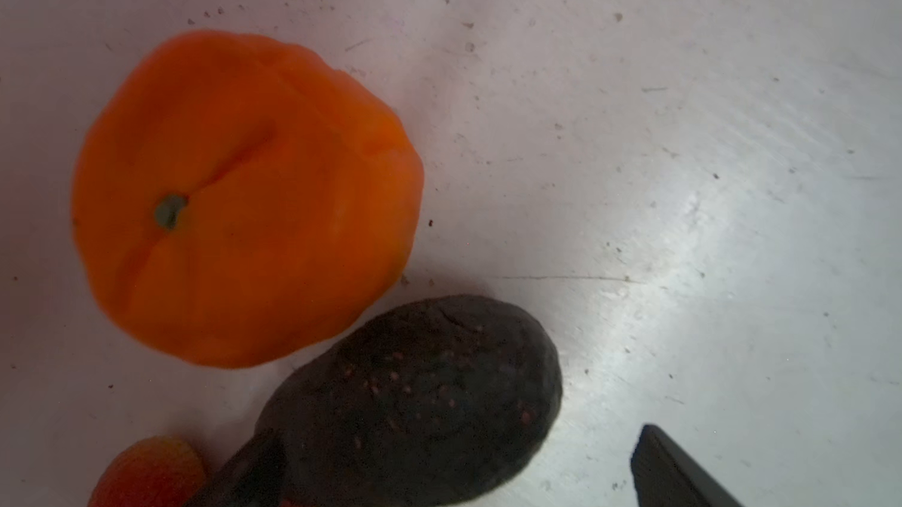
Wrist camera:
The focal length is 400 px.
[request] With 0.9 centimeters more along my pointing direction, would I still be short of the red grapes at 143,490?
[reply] Yep.
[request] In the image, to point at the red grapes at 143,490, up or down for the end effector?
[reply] Down.
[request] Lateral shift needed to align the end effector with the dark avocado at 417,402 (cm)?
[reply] 0.7 centimeters to the left.
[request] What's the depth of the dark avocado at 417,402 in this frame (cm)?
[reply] Around 9.6 centimeters.
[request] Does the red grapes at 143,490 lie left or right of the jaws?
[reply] Left.
